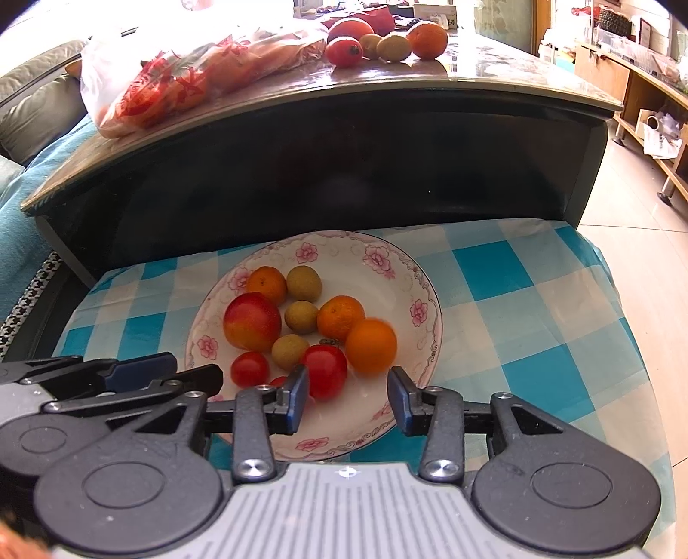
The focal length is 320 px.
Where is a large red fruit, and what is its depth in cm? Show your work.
Position in the image: (252, 325)
Edge pixels: (224, 314), (281, 329)
Apparent size = √((281 − 224)² + (329 − 314)²) = 59 px
True size ≈ 4.1 cm
Depth = focal length × true size / apparent size = 320 × 4.1 / 59 = 22.2 cm
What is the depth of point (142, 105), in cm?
18.7
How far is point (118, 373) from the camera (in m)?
0.140
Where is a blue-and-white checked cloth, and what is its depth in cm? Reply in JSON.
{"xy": [533, 321], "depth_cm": 21.1}
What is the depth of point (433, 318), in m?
0.196
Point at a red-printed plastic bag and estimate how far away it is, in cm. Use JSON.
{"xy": [173, 82], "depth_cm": 18.6}
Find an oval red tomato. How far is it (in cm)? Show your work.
Position in the image: (326, 361)
Edge pixels: (318, 344), (334, 397)
Apparent size = √((334 − 318)² + (397 − 344)²) = 55 px
True size ≈ 3.4 cm
Depth = focal length × true size / apparent size = 320 × 3.4 / 55 = 19.8 cm
